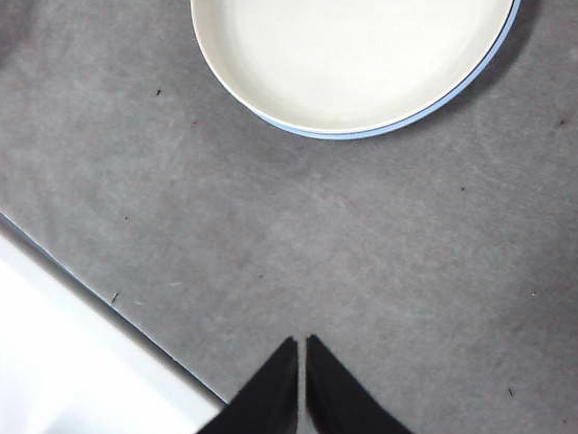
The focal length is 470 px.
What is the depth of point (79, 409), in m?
0.34
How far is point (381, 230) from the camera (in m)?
0.30
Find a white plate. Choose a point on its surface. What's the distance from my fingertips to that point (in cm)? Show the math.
Where the fingertips would meet: pixel (303, 352), depth: about 12.3 cm
White plate: pixel (354, 46), depth: about 32.0 cm
Ahead = object depth - fingertip depth = 32.0 - 12.3 = 19.7 cm
Right of the fingertips: about 3.6 cm
Down from the fingertips: about -15.9 cm
Total distance = sqrt(ahead^2 + right^2 + down^2) = sqrt(19.7^2 + 3.6^2 + (-15.9)^2) = 25.6 cm
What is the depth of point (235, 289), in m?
0.32
